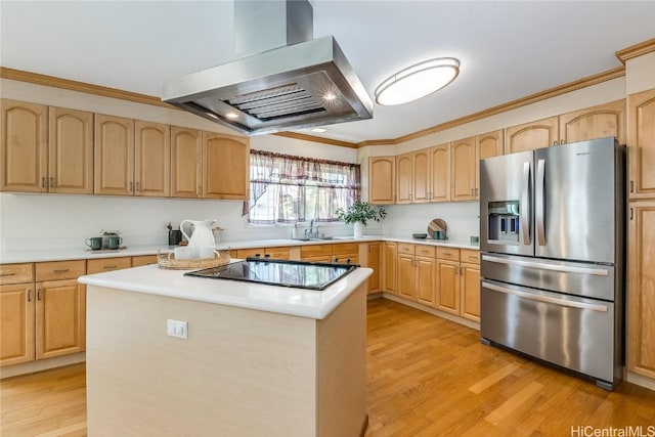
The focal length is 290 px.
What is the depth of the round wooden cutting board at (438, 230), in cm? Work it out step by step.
Endpoints: (437, 218), (437, 239)
Real size ≈ 31.1 cm
Size in pixels = 239 - 218 = 21 px
Distance = focal length · real size / size in pixels = 290 · 31.1 / 21 = 429.5 cm
